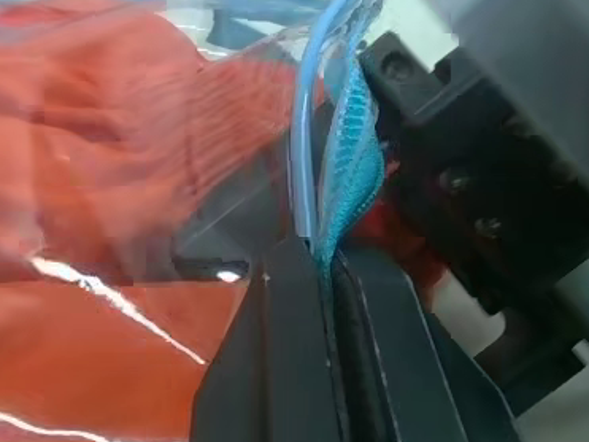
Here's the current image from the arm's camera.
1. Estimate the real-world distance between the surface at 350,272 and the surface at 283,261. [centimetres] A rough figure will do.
1 centimetre
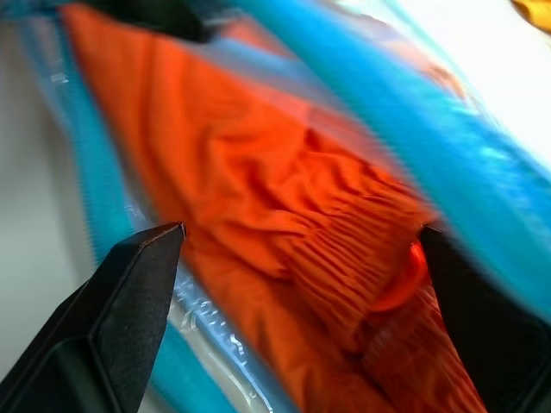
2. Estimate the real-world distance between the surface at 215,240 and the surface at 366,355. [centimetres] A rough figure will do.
6 centimetres
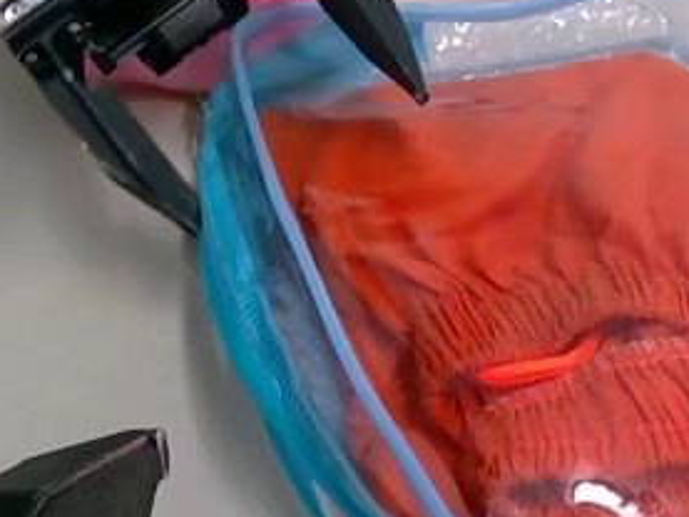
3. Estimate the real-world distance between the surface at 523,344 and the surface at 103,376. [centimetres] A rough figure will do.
11 centimetres
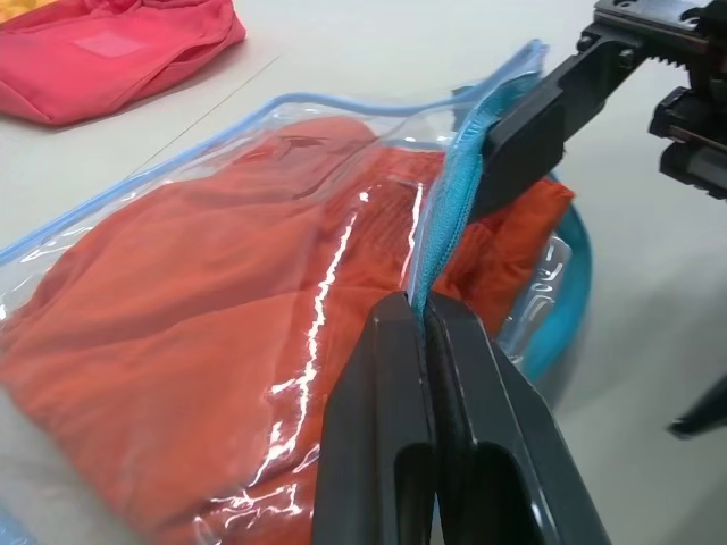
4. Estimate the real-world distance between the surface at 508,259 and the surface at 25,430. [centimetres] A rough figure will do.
18 centimetres
